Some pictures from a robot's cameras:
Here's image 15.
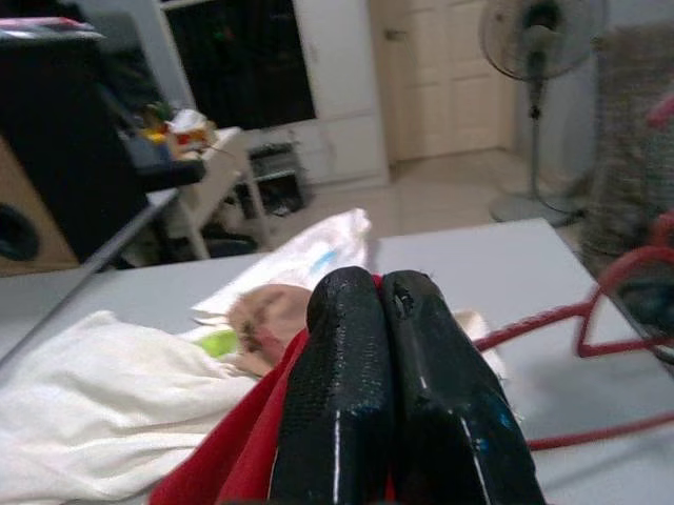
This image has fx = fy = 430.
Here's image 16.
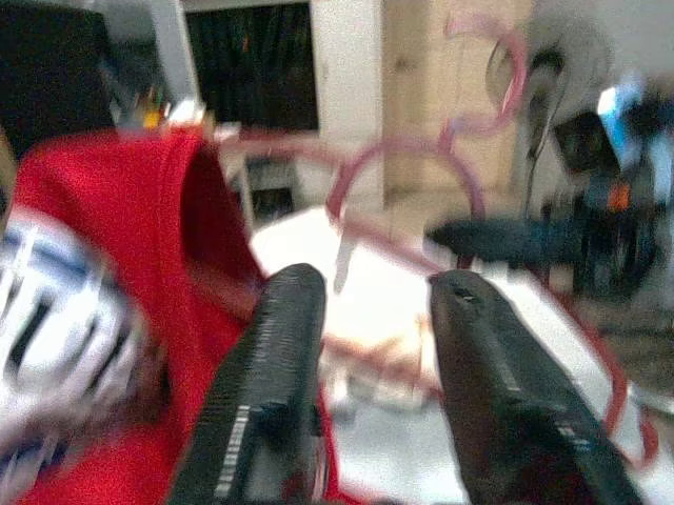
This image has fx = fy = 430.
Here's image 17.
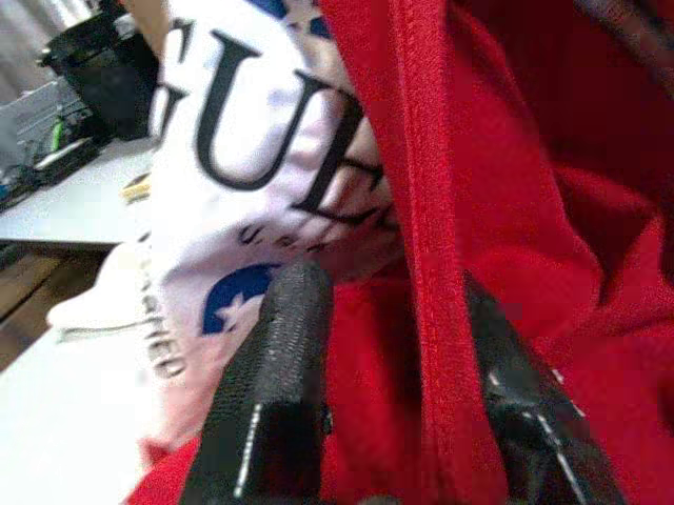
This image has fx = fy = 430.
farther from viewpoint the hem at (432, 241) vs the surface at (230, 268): the surface at (230, 268)
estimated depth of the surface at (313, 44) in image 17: 0.115 meters
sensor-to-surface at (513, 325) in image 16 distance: 0.072 meters
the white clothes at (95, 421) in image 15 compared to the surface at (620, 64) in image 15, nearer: the white clothes at (95, 421) in image 15
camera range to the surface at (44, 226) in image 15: 0.701 meters
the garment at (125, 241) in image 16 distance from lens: 0.184 meters
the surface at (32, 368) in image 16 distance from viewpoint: 0.182 meters
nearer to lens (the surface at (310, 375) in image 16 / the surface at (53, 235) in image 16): the surface at (310, 375) in image 16
